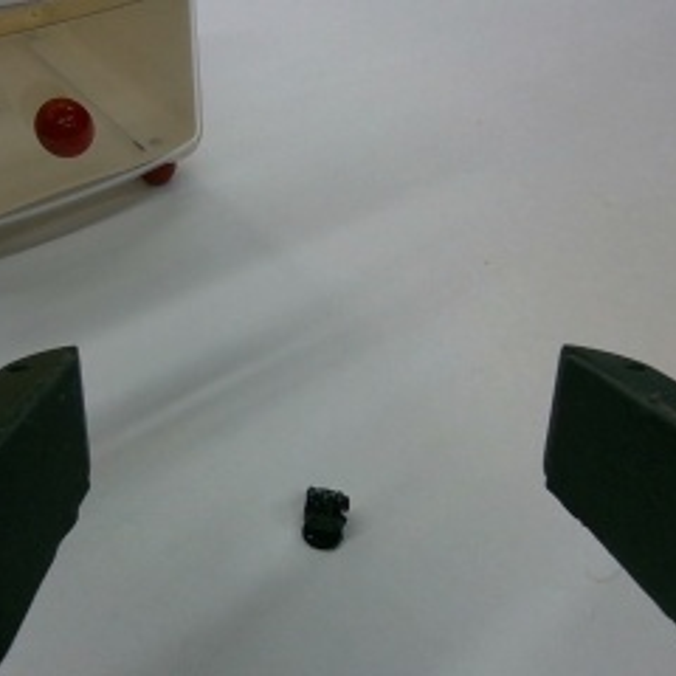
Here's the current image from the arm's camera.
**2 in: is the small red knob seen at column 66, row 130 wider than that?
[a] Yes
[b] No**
b

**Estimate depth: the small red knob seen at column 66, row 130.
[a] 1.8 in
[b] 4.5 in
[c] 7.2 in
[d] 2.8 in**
c

